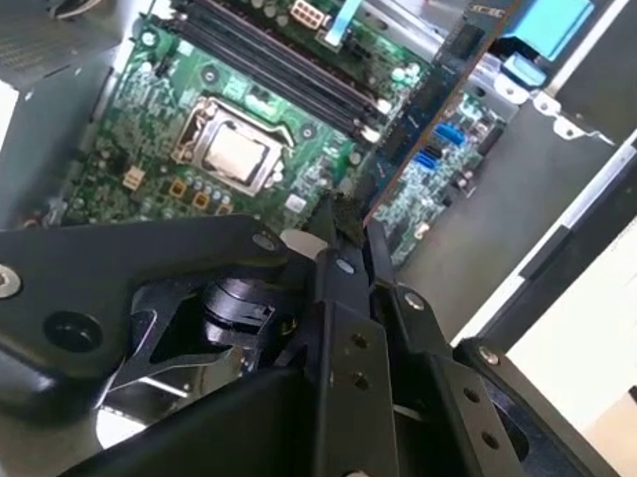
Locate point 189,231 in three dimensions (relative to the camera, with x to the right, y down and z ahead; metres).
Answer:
(-0.024, -0.001, 0.100)

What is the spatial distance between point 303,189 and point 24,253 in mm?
333

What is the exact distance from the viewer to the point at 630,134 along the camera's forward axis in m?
0.240

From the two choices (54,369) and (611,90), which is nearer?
(54,369)

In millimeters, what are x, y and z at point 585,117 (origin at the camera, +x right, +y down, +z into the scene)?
(126, -57, 254)

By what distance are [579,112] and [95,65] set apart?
27.1cm

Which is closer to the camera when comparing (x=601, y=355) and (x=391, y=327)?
(x=391, y=327)

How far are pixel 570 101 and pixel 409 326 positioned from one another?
0.206 meters

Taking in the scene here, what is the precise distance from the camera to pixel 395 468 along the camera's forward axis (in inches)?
2.71

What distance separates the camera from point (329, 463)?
0.064 meters

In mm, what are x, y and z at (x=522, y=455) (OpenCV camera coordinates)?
(38, 41, 100)

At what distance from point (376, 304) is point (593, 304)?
43.1cm

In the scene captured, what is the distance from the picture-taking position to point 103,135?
383 millimetres

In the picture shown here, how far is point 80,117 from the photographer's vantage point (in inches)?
14.10

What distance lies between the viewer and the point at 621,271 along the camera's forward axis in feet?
1.534

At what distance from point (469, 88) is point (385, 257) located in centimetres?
27.9

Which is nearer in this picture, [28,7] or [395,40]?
[28,7]

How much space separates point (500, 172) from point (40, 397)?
35.0cm

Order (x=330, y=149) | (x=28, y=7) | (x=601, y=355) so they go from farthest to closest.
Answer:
(x=601, y=355), (x=330, y=149), (x=28, y=7)

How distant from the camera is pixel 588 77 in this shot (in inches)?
10.80

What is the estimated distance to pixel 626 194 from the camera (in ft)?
0.805

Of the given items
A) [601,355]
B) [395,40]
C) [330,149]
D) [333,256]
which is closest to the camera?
[333,256]

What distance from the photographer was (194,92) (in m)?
0.371
